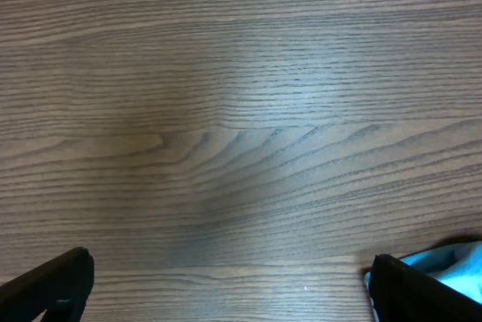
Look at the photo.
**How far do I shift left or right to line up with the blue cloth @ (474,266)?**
20.7 centimeters to the right

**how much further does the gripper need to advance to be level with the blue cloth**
Approx. 11.1 centimeters

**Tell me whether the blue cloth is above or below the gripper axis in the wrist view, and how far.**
11.7 centimeters down

